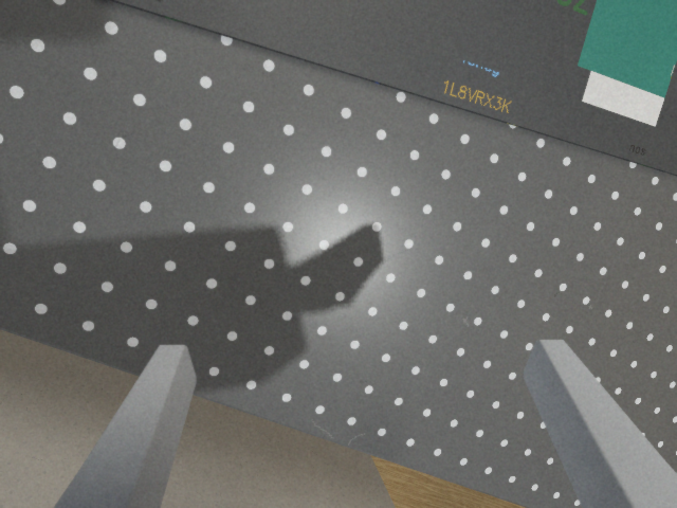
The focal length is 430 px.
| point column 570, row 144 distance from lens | 8.5 inches |
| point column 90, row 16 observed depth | 6.2 inches |
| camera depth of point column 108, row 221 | 6.8 inches |
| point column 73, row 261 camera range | 6.8 inches |
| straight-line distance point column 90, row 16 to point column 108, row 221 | 3.0 inches |
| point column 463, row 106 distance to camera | 7.7 inches |
